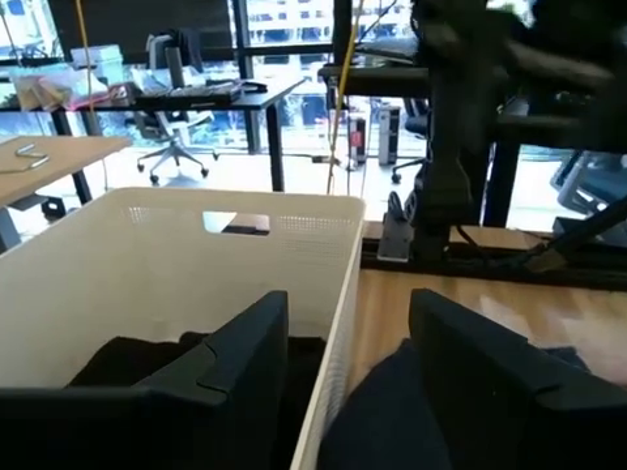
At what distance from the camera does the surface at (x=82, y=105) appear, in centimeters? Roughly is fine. About 211 cm
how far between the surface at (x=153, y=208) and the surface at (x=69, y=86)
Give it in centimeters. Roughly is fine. About 205 cm
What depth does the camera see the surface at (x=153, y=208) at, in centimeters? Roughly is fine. About 48 cm
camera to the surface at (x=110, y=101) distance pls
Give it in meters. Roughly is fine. About 2.20 m
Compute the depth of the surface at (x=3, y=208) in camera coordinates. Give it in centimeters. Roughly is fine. About 103 cm
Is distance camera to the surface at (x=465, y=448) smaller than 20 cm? Yes
